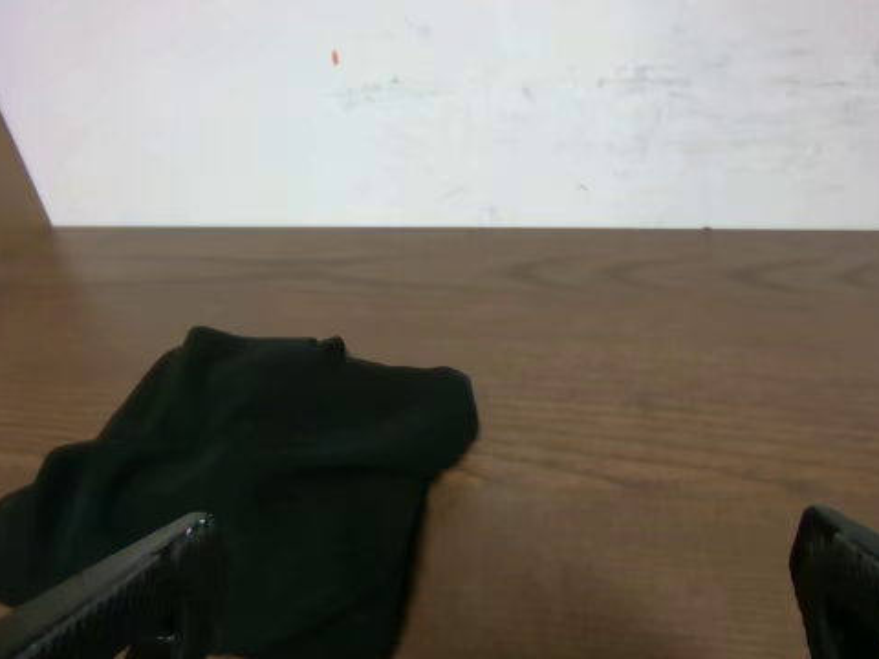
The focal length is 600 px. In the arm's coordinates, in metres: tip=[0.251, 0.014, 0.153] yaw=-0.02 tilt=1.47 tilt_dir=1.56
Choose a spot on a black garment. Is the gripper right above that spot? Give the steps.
Black garment: pixel (282, 436)
Spot straight below the gripper: below the picture
Offset right in the picture ≈ -0.098 m
Offset up in the picture ≈ 0.140 m
Picture right, in the arm's axes = (cos(yaw), sin(yaw)) = (cos(-0.02), sin(-0.02)) = (1.000, -0.020)
Picture up, in the arm's axes = (-sin(yaw), cos(yaw)) = (0.020, 1.000)
Move = offset right × picture right + offset up × picture up = -0.098 × (1.000, -0.020) + 0.140 × (0.020, 1.000) = (-0.095, 0.142) m
Target = tip + move = (0.251, 0.014) + (-0.095, 0.142) = (0.156, 0.156) m
Distance to move = √((-0.095)² + 0.142²) = 0.171 m
Lined up (within 0.02 m)? 0.171 ≥ 0.02, so no
